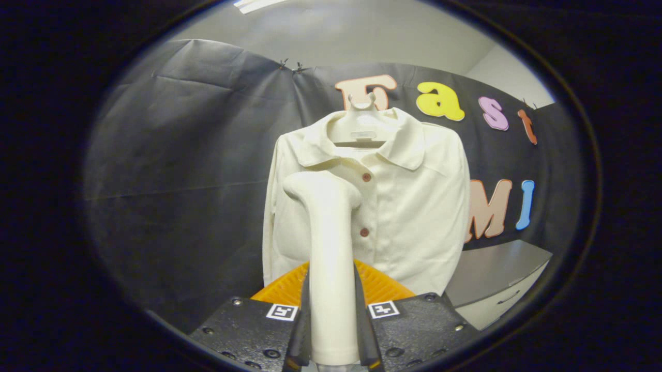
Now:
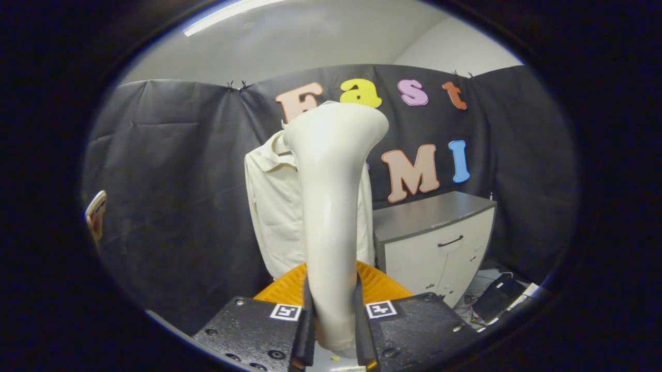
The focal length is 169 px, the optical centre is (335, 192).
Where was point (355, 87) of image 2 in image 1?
[434, 91]
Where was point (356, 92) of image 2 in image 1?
[435, 97]
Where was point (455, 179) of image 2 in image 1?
[517, 225]
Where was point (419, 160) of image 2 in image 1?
[494, 198]
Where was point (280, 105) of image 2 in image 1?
[339, 93]
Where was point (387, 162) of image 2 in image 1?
hidden
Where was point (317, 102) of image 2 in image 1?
[388, 98]
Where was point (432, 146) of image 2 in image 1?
[509, 183]
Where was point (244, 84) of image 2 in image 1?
[299, 67]
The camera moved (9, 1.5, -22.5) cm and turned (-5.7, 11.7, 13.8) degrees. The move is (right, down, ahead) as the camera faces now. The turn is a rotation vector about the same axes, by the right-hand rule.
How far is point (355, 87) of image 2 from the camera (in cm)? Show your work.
Match in image 1: (434, 91)
Lens distortion: too large to triangulate
Depth by eye ≈ 75.3 cm
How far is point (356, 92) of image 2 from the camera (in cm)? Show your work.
Match in image 1: (435, 97)
Lens distortion: too large to triangulate
Depth by eye ≈ 75.9 cm
